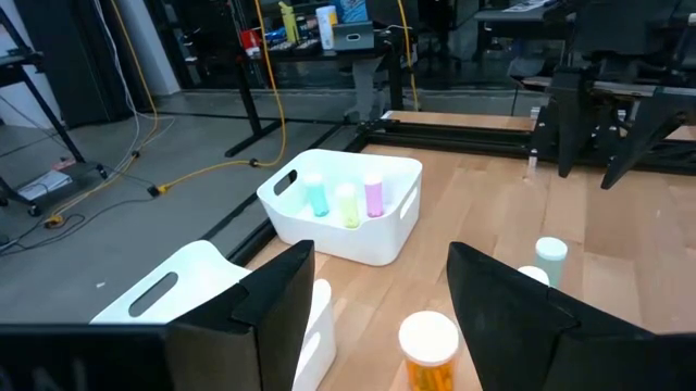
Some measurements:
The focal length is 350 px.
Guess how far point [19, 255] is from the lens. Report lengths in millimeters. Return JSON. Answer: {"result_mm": 2153}
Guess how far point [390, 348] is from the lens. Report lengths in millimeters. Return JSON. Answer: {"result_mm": 346}
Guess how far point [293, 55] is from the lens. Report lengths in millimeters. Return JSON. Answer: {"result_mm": 2140}
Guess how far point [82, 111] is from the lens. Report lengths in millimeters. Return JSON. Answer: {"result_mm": 4238}
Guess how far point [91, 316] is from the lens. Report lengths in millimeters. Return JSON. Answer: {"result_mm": 1614}
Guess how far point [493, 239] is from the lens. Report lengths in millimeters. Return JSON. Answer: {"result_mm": 450}
